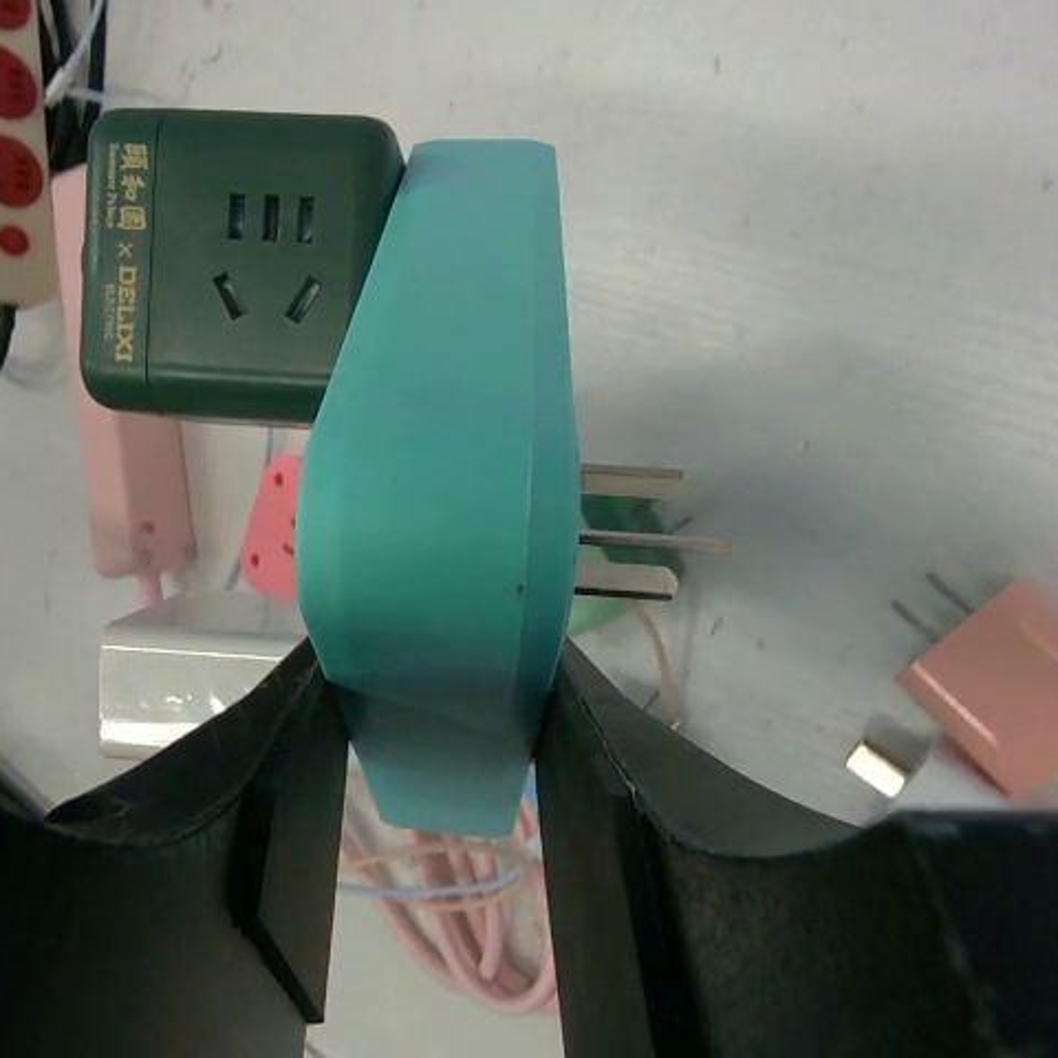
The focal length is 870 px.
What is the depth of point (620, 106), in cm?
30.2
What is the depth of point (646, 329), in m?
0.300
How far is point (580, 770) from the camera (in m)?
0.098
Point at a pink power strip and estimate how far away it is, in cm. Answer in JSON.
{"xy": [135, 472], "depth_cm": 41.0}
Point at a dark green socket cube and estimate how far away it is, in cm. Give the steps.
Location: (234, 225)
Edge pixels: (234, 420), (248, 112)
Apparent span = √((248 − 234)² + (420 − 112)²) = 308 px
Real span ≈ 5.6 cm
Distance from the camera = focal length × real span / apparent span = 870 × 5.6 / 308 = 15.8 cm
